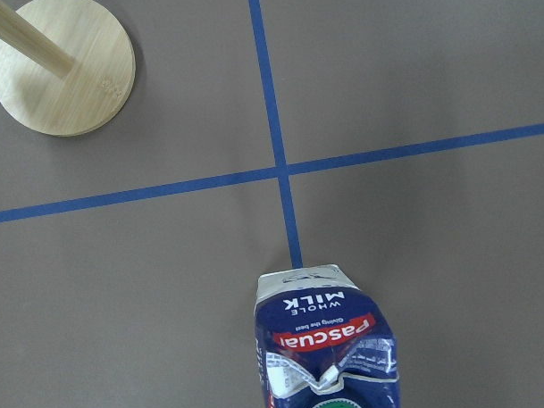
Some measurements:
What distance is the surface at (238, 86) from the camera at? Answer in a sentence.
Looking through the camera, the surface at (238, 86) is about 38.0 cm away.
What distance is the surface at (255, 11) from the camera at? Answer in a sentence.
Looking through the camera, the surface at (255, 11) is about 38.1 cm away.
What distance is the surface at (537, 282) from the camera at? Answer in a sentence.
Looking through the camera, the surface at (537, 282) is about 38.2 cm away.
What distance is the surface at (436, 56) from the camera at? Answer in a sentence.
Looking through the camera, the surface at (436, 56) is about 38.2 cm away.
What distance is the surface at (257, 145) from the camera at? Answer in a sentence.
Looking through the camera, the surface at (257, 145) is about 38.0 cm away.
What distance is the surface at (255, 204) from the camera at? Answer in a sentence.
Looking through the camera, the surface at (255, 204) is about 38.0 cm away.
